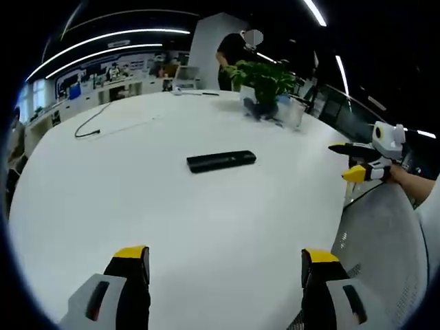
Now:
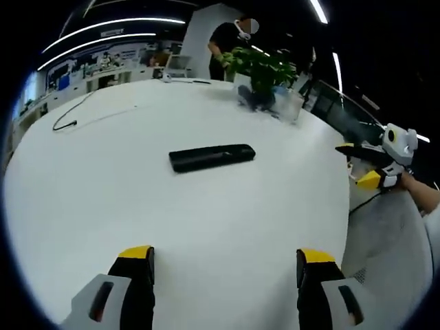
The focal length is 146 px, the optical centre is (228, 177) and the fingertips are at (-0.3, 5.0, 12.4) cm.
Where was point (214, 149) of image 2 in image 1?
[219, 155]
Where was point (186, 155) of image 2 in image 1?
[192, 161]
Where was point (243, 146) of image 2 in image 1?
[245, 152]
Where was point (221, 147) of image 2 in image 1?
[225, 153]
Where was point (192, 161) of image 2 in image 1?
[197, 165]
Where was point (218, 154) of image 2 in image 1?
[223, 159]
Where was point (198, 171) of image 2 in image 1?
[205, 173]
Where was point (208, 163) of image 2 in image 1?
[212, 167]
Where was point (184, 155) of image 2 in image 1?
[191, 161]
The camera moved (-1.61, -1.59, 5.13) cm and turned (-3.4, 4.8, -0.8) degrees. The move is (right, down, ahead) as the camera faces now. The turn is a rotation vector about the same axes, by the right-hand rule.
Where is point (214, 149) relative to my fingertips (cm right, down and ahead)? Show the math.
In image 1: (219, 155)
Lens distortion: small
Without the rotation = (219, 155) rotated by (3.4, -4.8, 0.8) degrees = (207, 146)
Shift in x = 207 − 214 = -7 px, too small to triangulate
Depth by eye ≈ 24.1 cm
Right of the camera ≈ -2.3 cm
Down from the camera ≈ -4.8 cm
Offset = (right, down, depth) − fingertips = (-2.3, -4.8, 24.1) − (-0.3, 5.0, 12.4) = (-2.0, -9.8, 11.7) cm
Would closing now pinch that exact spot? no
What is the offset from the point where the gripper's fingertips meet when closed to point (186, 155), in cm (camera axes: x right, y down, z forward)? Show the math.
In image 1: (192, 161)
Lens distortion: small
Without the rotation = (192, 161) rotated by (3.4, -4.8, 0.8) degrees = (179, 151)
Shift in x = 179 − 186 = -7 px, too small to triangulate
Depth by eye ≈ 21.2 cm
Right of the camera ≈ -6.3 cm
Down from the camera ≈ -3.4 cm
Offset = (right, down, depth) − fingertips = (-6.3, -3.4, 21.2) − (-0.3, 5.0, 12.4) = (-6.0, -8.4, 8.8) cm
Would closing now pinch that exact spot? no
